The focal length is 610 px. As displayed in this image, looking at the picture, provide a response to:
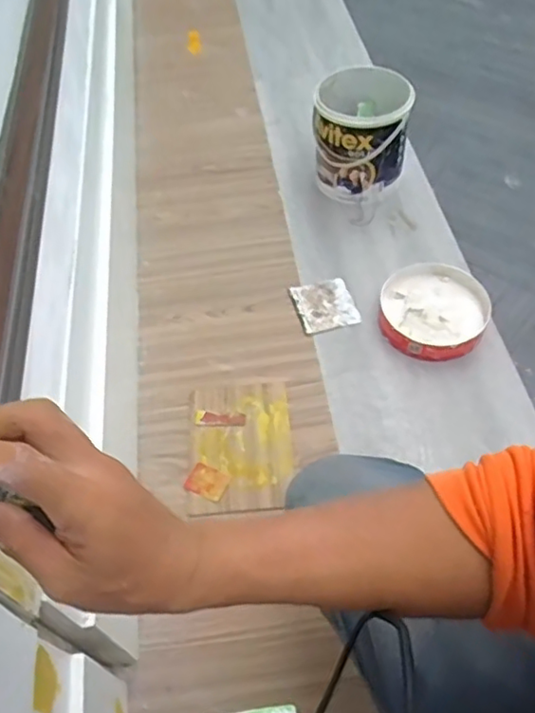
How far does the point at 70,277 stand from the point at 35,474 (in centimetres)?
49.8

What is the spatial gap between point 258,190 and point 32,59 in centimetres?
60.6

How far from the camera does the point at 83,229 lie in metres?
0.86

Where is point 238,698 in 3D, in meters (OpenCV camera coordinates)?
(-0.034, 0.407, 0.731)

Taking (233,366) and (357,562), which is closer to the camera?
(357,562)

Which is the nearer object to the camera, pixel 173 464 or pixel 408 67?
pixel 173 464

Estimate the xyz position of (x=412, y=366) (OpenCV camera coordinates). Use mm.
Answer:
(231, 16, 977)

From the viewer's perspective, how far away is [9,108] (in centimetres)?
60.1

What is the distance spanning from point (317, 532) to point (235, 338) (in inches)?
26.94

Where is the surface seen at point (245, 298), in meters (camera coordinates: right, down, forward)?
(-0.040, -0.104, 1.089)

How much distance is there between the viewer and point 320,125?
1132 millimetres

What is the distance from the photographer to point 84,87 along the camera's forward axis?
979 mm

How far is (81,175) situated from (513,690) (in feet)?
2.61

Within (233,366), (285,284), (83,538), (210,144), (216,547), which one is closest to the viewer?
(83,538)

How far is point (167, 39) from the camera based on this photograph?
1640 mm

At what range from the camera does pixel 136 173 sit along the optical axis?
1.30m

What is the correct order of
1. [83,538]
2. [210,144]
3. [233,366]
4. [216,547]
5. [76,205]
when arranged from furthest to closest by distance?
[210,144], [233,366], [76,205], [216,547], [83,538]

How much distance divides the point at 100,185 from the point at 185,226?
0.27m

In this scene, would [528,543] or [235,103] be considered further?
[235,103]

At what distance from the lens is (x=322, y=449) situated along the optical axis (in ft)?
2.96

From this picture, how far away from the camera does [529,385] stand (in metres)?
0.94

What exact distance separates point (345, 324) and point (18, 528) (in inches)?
30.50

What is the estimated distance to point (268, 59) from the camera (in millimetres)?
1544
